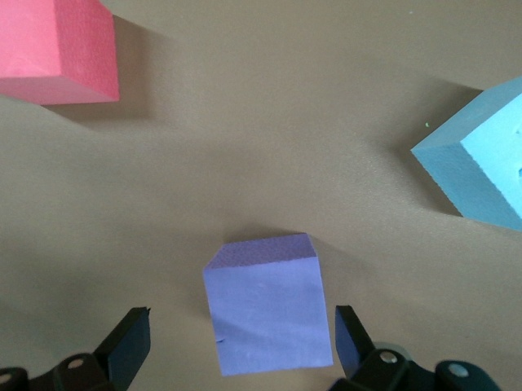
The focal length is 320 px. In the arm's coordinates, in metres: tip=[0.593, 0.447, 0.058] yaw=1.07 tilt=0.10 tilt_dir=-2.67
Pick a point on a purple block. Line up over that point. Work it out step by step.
Purple block: pixel (266, 314)
Where the gripper would land: (242, 311)
Error right in the picture ≈ 0.013 m
Error up in the picture ≈ 0.000 m
Picture right, in the arm's axes = (cos(yaw), sin(yaw)) = (cos(1.07), sin(1.07)) = (0.480, 0.877)
Picture up, in the arm's axes = (-sin(yaw), cos(yaw)) = (-0.877, 0.480)
Move = error right × picture right + error up × picture up = 0.013 × (0.480, 0.877) + 0.000 × (-0.877, 0.480) = (0.006, 0.011) m
Target = tip + move = (0.593, 0.447) + (0.006, 0.011) = (0.599, 0.458) m
Length of the move = √(0.006² + 0.011²) = 0.013 m
Lined up before the move (within 0.02 m)? 0.013 < 0.02, so yes
